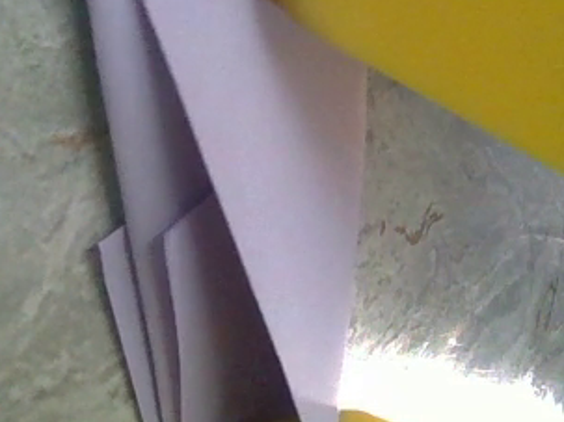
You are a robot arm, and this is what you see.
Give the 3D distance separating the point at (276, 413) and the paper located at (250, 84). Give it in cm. 4.3 centimetres.
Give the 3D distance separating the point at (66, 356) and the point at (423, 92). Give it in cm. 4.0 centimetres.
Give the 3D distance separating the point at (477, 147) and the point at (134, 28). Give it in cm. 8.8 centimetres.
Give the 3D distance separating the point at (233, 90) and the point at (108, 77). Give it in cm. 1.3 centimetres.
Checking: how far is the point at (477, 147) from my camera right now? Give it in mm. 136 millimetres.
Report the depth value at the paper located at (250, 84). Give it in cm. 7.3 centimetres.
